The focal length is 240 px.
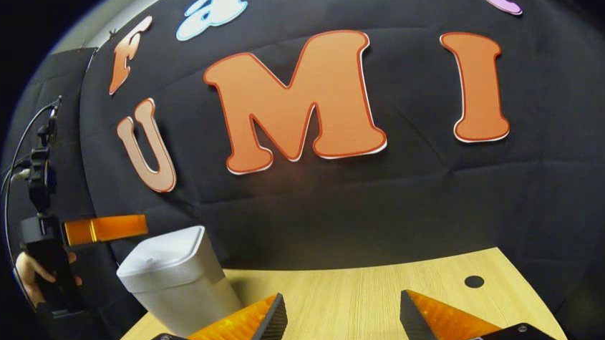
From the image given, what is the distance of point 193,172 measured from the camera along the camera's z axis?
1.867 feet

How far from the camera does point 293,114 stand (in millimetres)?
467

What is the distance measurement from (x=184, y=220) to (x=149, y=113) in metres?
0.384

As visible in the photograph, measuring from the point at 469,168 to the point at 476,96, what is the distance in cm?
19.1

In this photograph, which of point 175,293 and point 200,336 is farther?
point 175,293

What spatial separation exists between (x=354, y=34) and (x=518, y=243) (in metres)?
0.815

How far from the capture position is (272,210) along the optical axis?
1.871 feet

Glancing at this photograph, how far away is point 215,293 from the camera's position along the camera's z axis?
1.269 ft

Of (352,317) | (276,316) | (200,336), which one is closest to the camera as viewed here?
(200,336)

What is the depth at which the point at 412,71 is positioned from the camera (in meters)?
0.388

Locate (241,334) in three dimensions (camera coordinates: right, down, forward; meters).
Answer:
(-0.035, 0.092, 0.085)

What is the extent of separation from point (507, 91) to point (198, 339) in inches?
25.64

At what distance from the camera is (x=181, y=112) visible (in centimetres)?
50.9

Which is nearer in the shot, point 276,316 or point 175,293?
point 276,316

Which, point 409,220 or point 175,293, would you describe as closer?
point 175,293

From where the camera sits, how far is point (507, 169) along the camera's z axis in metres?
0.401

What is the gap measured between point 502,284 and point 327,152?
0.593 metres

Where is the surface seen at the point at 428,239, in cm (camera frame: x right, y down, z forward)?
(33.6, 20.6, 52.3)

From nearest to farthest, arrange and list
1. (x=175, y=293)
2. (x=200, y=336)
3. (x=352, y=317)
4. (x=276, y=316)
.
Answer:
(x=200, y=336) < (x=276, y=316) < (x=175, y=293) < (x=352, y=317)

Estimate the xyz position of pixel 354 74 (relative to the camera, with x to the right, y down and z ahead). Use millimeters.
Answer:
(95, -219, 413)

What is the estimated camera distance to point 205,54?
1.464 ft

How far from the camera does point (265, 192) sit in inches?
21.73

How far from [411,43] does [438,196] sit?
401 millimetres
